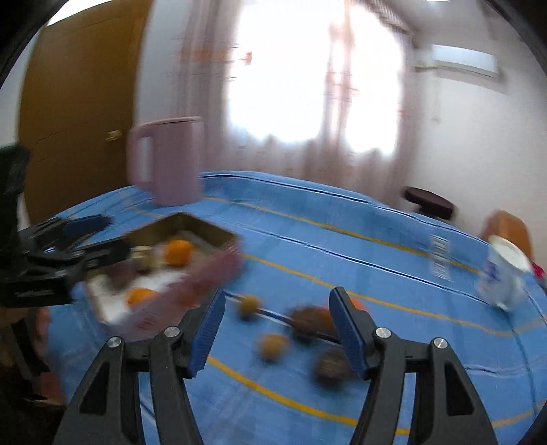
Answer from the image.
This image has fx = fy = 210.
Please report the distance between the lens and point column 213, row 316. In centimeters, please.
About 9.5 cm.
So how far away from us is point column 334, row 307 in this picture in centimeters?
About 10.6 cm.
Which one is less deep in the scene, point column 277, row 351 or point column 238, row 58?
Point column 277, row 351.
Is point column 212, row 103 or is point column 284, row 94 the farther one from the camera?
Point column 284, row 94.
Depth to point column 279, row 132, please. In centimeters, please.
About 121.0 cm.
